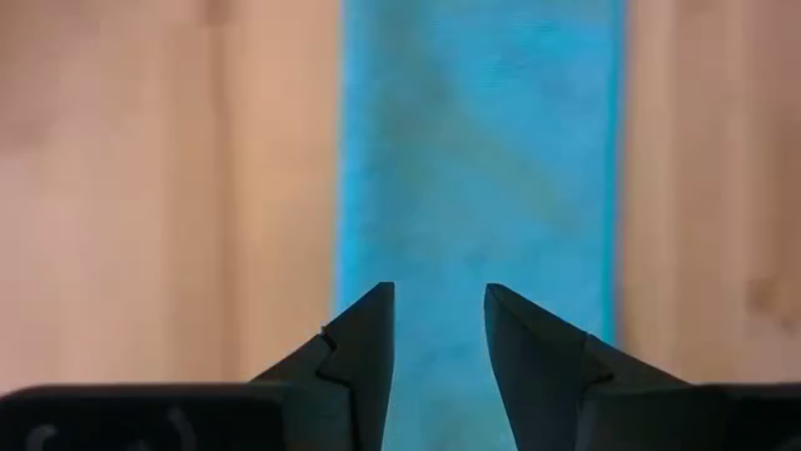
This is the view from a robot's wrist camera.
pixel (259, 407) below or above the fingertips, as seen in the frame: Below
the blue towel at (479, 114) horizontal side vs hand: Right
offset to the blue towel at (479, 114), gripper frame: Right 0.028 m, up 0.040 m, forward 0.118 m
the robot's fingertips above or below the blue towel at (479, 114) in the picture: Below
